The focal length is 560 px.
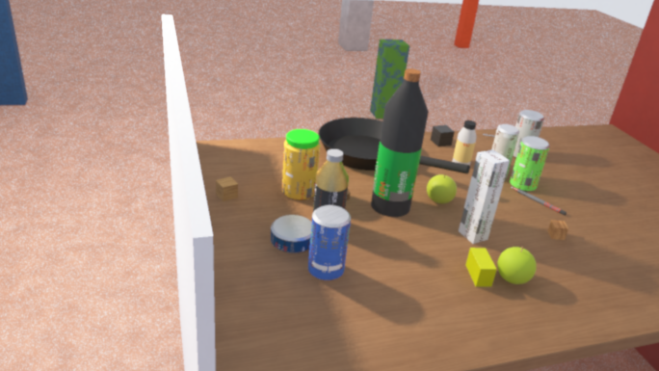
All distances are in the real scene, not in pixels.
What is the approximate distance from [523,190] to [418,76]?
0.460 metres

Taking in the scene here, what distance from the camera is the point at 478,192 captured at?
43.25 inches

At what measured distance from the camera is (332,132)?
4.902 ft

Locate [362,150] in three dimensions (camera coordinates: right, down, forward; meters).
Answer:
(0.086, -0.090, 1.452)

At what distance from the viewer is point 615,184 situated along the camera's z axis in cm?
142.4

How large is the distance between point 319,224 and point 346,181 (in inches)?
6.31

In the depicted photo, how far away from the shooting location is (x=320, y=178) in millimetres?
1079

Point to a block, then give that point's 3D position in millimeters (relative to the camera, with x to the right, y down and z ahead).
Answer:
[442,135], at (306, -135, 1506)

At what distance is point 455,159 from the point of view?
143.0 centimetres

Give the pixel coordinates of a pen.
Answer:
[540,201]

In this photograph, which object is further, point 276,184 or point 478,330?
point 276,184

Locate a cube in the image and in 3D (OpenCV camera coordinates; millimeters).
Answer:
(558, 229), at (485, 94, 1169)

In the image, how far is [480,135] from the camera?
161.5 cm

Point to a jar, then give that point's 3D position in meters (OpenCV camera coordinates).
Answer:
(301,164), at (-0.058, -0.044, 1.176)

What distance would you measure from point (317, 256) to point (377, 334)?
0.171 metres

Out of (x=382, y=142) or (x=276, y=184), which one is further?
(x=276, y=184)

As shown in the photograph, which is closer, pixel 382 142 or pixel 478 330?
pixel 478 330

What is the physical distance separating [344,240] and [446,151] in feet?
2.073

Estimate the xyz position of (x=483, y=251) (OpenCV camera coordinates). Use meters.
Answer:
(0.290, 0.125, 1.048)

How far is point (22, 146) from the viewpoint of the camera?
8.324ft

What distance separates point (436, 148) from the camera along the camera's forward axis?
1.511 meters
